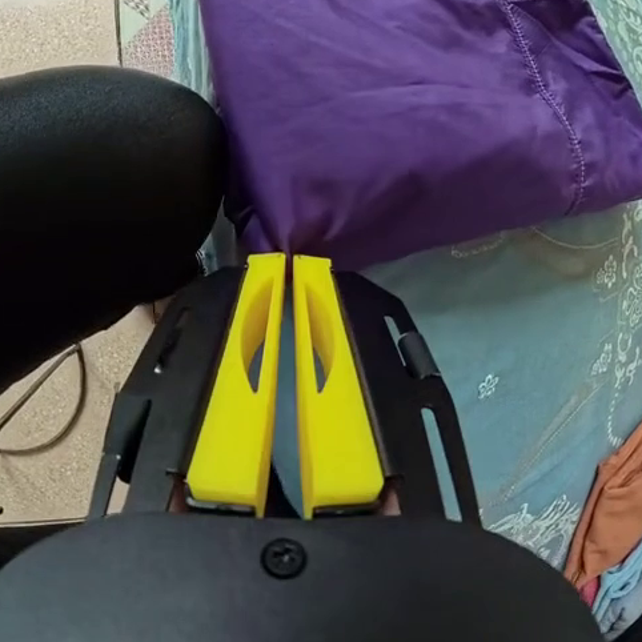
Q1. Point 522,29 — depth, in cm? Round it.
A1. 28 cm

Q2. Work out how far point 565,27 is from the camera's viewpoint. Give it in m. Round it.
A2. 0.30 m

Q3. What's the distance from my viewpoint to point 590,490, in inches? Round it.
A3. 22 in

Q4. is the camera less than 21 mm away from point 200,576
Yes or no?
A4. no

